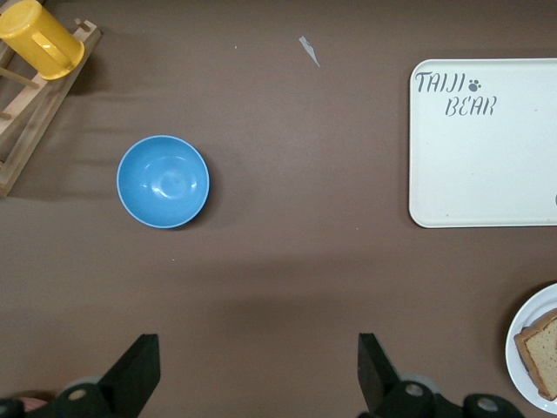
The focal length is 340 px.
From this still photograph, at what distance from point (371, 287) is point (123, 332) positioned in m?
0.41

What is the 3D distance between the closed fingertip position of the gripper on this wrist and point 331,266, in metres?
0.40

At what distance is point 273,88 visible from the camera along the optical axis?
52.9 centimetres

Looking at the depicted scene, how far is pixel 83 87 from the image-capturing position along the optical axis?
52.5 centimetres

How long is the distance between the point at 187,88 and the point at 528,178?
1.861 ft

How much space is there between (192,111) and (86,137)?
17.4 cm

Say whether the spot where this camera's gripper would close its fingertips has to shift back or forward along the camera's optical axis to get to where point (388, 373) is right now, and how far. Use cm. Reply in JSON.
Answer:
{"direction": "back", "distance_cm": 4.9}

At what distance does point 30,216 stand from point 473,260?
724 mm

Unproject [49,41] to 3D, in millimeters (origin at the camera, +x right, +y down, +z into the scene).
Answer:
(-291, -215, 419)

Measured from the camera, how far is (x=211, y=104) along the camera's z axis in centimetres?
53.0

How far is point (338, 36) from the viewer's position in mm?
526

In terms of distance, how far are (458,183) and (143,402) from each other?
546 mm

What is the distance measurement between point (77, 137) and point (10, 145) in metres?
0.10

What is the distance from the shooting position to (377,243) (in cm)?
54.7

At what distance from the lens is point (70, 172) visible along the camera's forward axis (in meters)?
0.53

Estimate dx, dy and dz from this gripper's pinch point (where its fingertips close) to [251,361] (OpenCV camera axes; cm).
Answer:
(-4.0, 18.4, 39.2)

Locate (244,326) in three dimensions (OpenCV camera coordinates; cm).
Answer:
(-6.0, 18.7, 55.2)

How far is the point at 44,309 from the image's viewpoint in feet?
1.79

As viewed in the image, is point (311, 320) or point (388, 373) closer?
point (388, 373)

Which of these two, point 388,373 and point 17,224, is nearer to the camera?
point 388,373

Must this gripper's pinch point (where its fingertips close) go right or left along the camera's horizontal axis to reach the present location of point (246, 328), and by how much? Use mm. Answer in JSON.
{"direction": "left", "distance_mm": 47}

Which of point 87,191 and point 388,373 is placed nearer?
point 388,373

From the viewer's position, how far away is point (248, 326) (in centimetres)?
55.2

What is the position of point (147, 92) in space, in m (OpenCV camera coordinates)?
(-0.210, -0.189, 0.527)

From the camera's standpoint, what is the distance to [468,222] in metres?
0.55
